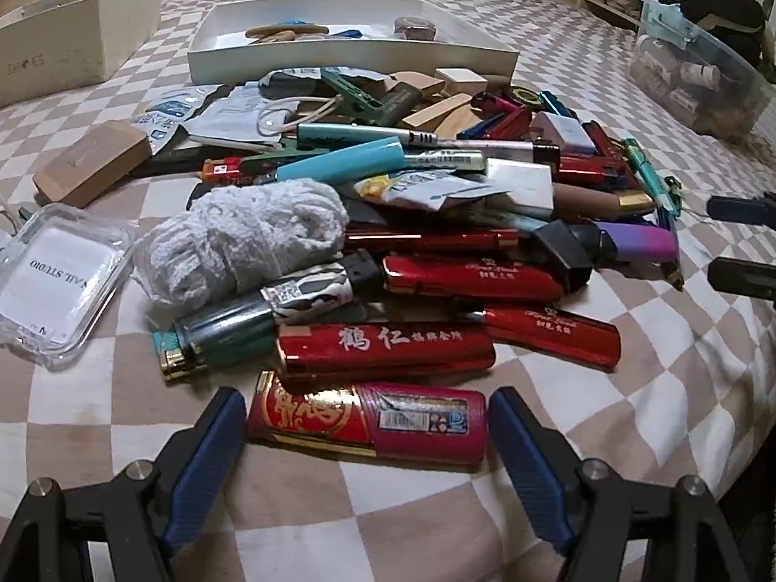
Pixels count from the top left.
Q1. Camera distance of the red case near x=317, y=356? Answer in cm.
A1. Around 11.8cm

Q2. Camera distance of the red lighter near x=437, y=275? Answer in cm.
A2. Around 14.7cm

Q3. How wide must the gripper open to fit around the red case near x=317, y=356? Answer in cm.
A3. Around 1.9cm

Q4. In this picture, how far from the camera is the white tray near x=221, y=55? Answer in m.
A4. Around 0.245m

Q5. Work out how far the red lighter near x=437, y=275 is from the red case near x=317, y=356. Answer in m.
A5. Around 0.059m

